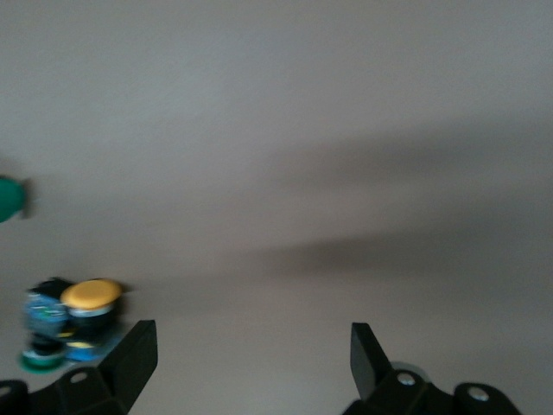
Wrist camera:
[request] How far past the fingertips, in the pointing direction, is the green cap @ x=9, y=196? Use cm. Roughly is fine. Return JSON.
[reply] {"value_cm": 12}
[request] Lateral offset, tool tip to the green cap @ x=9, y=196? Use cm. Roughly is fine. Return JSON. Positive means right.
[reply] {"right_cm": -21}
[request] Gripper-frame vertical error to the green cap @ x=9, y=196? Use cm. Roughly is fine. Return JSON. Count up as positive.
[reply] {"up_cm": 6}
